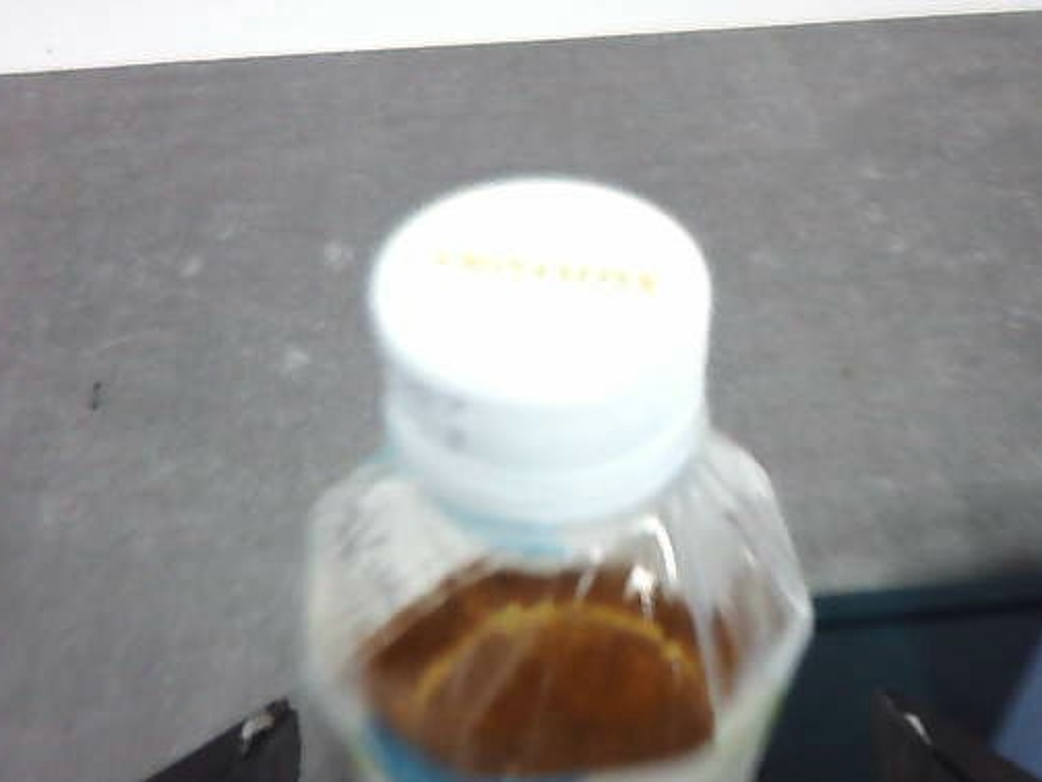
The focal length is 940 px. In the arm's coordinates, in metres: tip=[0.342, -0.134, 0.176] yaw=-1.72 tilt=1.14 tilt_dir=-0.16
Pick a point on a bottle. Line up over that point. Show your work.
Bottle: pixel (542, 685)
Going straight down, the gripper lands at: (595, 723)
Gap right in the picture ~ -0.006 m
Gap up in the picture ~ -0.006 m (as if seen from straight overhead; perspective puts the point's pixel above the landing spot)
Picture right, in the arm's axes = (cos(yaw), sin(yaw)) = (cos(-1.72), sin(-1.72)) = (-0.149, -0.989)
Picture up, in the arm's axes = (-sin(yaw), cos(yaw)) = (0.989, -0.149)
Move = gap right * picture right + gap up * picture up = -0.006 * (-0.149, -0.989) + (-0.006) * (0.989, -0.149) = (-0.005, 0.007) m
Goal = tip + move = (0.342, -0.134) + (-0.005, 0.007) = (0.337, -0.127) m
Length of the move = sqrt((-0.005)**2 + 0.007**2) = 0.009 m
Lined up before the move (within 0.02 m)? 0.009 < 0.02, so yes
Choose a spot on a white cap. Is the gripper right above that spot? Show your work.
White cap: pixel (542, 290)
Going straight down, the gripper lands at: (595, 723)
Gap right in the picture ~ -0.005 m
Gap up in the picture ~ 0.015 m
Picture right, in the arm's axes = (cos(yaw), sin(yaw)) = (cos(-1.72), sin(-1.72)) = (-0.149, -0.989)
Picture up, in the arm's axes = (-sin(yaw), cos(yaw)) = (0.989, -0.149)
Move = gap right * picture right + gap up * picture up = -0.005 * (-0.149, -0.989) + 0.015 * (0.989, -0.149) = (0.016, 0.003) m
Goal = tip + move = (0.342, -0.134) + (0.016, 0.003) = (0.358, -0.131) m
Length of the move = sqrt(0.016**2 + 0.003**2) = 0.016 m
Lined up (within 0.02 m)? 0.016 < 0.02, so yes
